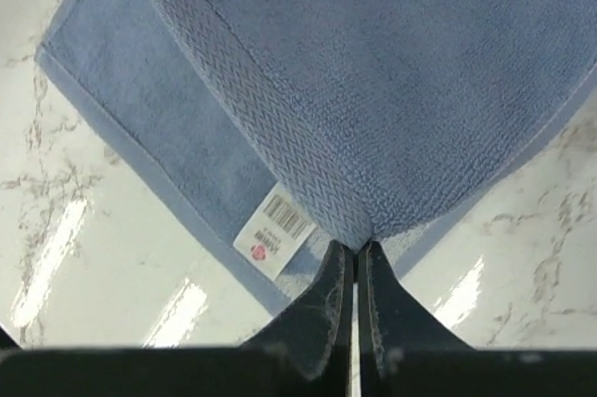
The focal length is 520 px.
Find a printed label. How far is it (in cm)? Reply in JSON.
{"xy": [279, 227], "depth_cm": 27.8}
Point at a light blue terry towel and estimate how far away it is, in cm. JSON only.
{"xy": [397, 25], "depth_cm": 17.9}
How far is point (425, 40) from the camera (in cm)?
17.9
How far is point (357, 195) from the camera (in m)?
0.138
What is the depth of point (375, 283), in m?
0.109
